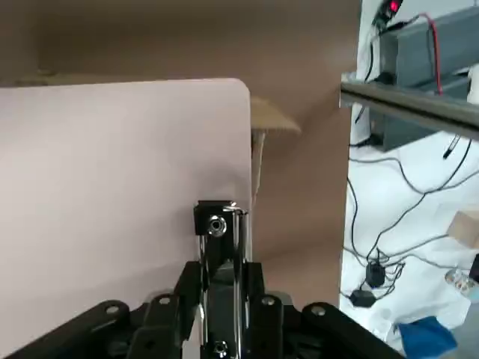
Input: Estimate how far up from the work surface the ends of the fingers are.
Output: The tips are 48.1 centimeters up.
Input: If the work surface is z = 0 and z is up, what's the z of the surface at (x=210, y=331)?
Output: Its height is 49.2 centimeters.
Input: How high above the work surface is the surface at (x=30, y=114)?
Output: It's 41.8 centimeters up.
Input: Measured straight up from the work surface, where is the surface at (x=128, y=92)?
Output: Its height is 43.0 centimeters.
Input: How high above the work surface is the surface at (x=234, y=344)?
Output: It's 49.8 centimeters up.
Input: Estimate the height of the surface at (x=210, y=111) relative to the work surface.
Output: Its height is 44.7 centimeters.
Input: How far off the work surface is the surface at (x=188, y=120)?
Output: Its height is 44.4 centimeters.
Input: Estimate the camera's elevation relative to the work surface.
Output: It's 59.6 centimeters up.
